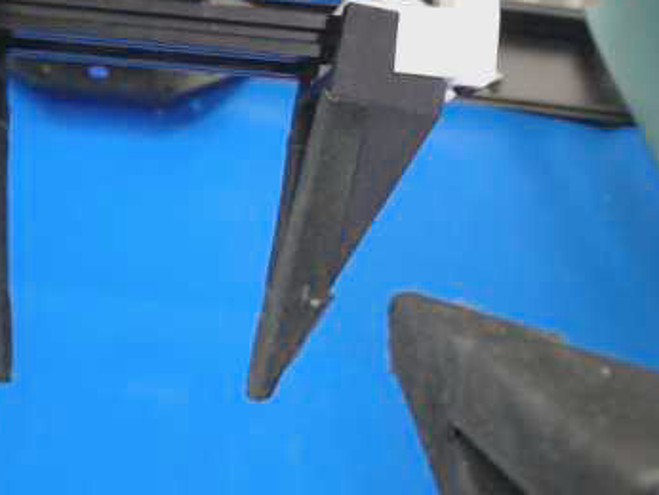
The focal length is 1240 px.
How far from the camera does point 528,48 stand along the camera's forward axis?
932mm

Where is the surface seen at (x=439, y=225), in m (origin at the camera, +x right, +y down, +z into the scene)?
(0.062, -0.012, 0.713)

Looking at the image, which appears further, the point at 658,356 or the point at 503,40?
the point at 503,40

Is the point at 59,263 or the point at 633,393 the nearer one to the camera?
the point at 633,393

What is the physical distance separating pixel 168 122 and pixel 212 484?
0.290m

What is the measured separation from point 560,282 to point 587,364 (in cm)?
58.2

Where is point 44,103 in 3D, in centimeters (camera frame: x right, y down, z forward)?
(-17.1, -8.7, 73.5)

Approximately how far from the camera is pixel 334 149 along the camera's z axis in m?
0.236

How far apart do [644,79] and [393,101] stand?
66.9 centimetres

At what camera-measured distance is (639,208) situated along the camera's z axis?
770mm

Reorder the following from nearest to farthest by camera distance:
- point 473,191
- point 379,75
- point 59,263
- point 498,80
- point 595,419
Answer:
1. point 595,419
2. point 379,75
3. point 59,263
4. point 473,191
5. point 498,80

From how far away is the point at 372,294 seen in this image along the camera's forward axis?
0.651 meters

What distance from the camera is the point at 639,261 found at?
724mm

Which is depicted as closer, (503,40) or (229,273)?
(229,273)

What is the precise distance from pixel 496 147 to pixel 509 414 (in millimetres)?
689

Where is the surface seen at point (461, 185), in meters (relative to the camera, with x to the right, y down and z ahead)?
(0.079, -0.037, 0.752)

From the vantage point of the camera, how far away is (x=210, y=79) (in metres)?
0.767

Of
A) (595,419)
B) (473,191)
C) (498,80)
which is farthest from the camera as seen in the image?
(498,80)

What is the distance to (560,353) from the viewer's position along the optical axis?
0.123 m

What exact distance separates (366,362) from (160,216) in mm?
146

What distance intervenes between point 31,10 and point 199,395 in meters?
0.351

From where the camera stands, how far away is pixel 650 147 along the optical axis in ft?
2.740

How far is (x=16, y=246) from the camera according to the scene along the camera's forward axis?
620 mm
